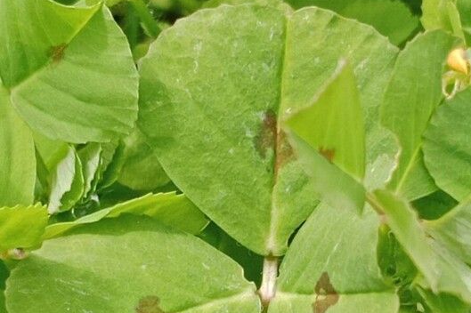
[request] What's the distance from my viewpoint to the green leaflet seen at 251,109?
[reply] About 138 millimetres
[request] Report the point-to-point distance between the green leaflet seen at 251,109 and the spot at 77,117.
[reply] About 16 millimetres
[request] Checking: how far is the spot at 412,311 from the spot at 60,261?
[reply] About 32 millimetres
